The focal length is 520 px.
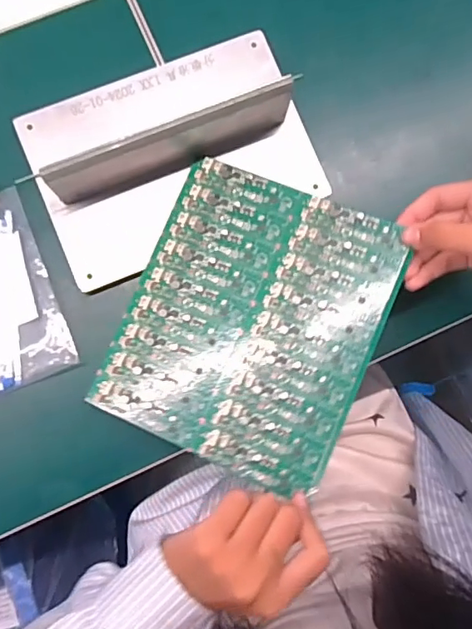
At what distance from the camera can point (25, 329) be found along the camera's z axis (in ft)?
1.249

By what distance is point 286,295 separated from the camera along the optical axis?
36.0 cm

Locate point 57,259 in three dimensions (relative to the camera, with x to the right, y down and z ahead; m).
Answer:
(-0.132, -0.041, 0.383)

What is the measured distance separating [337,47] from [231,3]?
9.5 centimetres

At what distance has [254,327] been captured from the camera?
0.361 meters

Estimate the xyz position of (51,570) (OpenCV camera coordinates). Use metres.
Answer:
(-0.200, 0.277, 0.566)

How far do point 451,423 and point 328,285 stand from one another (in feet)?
0.826

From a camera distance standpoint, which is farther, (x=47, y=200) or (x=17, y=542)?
(x=17, y=542)

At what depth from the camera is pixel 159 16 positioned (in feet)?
1.351

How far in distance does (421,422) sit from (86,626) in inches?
15.45

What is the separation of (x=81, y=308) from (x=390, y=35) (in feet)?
1.098

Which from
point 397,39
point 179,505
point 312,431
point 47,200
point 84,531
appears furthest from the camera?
point 84,531

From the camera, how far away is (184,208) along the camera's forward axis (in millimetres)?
380

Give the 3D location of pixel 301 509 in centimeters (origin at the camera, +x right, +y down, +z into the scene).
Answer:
(4.1, 12.3, 32.9)

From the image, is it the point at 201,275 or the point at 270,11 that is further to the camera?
the point at 270,11

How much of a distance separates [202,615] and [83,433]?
144 mm

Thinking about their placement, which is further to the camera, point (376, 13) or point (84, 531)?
point (84, 531)

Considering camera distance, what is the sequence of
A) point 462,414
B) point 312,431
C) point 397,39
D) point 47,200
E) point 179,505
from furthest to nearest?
point 462,414, point 179,505, point 397,39, point 47,200, point 312,431

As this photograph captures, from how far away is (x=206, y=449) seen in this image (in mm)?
352

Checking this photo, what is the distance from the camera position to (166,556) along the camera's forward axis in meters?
0.325

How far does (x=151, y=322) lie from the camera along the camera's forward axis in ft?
1.226

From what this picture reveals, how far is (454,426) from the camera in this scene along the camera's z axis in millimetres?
507

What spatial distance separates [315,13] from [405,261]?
0.786 feet
